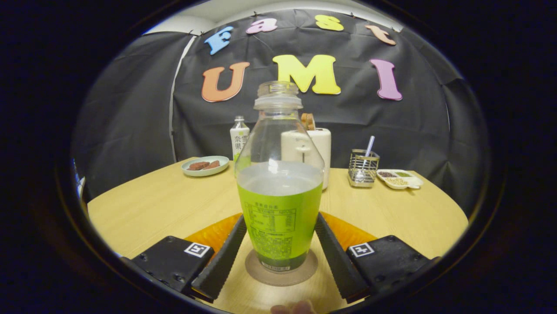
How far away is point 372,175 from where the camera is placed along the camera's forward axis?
318 millimetres

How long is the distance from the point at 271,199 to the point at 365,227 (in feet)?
0.642

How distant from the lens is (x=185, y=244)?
0.060m

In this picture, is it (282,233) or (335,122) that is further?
(335,122)

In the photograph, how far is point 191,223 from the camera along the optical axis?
19.4cm

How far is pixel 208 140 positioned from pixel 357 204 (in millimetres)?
758

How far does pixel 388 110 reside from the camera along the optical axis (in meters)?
0.454

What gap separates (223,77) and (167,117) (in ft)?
1.594

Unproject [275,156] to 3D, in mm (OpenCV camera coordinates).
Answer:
(-5, -3, 94)

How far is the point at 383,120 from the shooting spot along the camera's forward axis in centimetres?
47.6

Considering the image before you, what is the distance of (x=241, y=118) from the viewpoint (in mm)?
368

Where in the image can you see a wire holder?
(363, 168)

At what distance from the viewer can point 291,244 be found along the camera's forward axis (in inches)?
3.92

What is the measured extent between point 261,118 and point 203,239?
125 mm

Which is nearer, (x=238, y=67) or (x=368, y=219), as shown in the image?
(x=368, y=219)

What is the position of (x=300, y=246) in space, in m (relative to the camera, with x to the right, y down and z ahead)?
(0.017, 0.092, 0.105)

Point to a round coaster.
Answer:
[261,273]

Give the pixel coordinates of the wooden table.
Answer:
[152,209]

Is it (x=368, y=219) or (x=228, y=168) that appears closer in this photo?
(x=368, y=219)

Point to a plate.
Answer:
[205,166]

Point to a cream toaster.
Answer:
(320,150)

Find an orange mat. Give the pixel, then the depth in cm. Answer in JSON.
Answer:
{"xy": [348, 231], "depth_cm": 9.7}

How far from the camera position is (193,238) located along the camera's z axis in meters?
0.079
